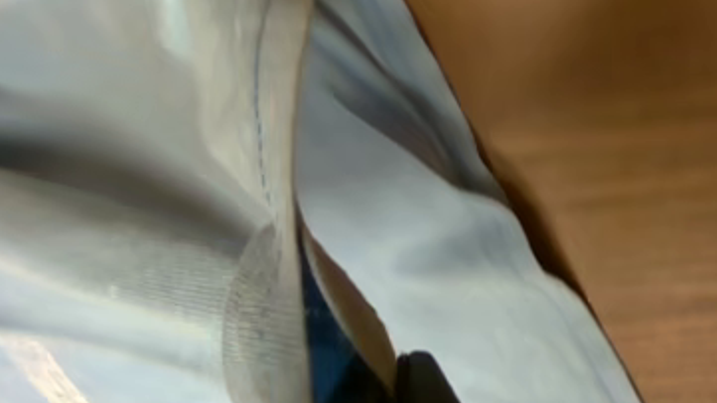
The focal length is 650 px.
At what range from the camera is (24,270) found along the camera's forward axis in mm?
297

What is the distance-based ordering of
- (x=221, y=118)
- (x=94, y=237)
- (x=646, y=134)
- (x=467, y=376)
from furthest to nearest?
(x=94, y=237), (x=467, y=376), (x=221, y=118), (x=646, y=134)

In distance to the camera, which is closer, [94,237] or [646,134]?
[646,134]

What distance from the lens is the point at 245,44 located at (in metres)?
0.213

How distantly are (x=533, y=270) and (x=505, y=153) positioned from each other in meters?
0.045

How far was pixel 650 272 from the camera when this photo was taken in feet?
0.696

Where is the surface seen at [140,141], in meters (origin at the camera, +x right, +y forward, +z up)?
(-0.085, 0.255, 0.024)

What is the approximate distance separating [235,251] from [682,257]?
165 millimetres

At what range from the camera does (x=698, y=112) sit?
0.604 feet

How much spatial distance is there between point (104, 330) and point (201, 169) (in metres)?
0.104

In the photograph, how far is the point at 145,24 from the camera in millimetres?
228

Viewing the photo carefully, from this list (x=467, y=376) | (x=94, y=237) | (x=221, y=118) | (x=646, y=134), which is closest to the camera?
(x=646, y=134)

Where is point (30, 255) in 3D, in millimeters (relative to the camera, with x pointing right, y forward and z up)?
(-143, 292, -23)

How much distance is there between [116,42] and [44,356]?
6.96 inches

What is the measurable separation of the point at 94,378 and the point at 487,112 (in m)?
0.238

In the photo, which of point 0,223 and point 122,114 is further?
point 0,223

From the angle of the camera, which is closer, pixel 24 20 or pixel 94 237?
pixel 24 20

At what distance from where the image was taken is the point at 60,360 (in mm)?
329

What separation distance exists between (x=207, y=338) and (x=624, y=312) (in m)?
0.170

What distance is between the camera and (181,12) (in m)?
0.218

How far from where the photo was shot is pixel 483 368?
0.250m

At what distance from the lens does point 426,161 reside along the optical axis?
21.9 centimetres

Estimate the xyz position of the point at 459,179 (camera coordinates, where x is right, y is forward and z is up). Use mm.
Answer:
(35, 218, 8)
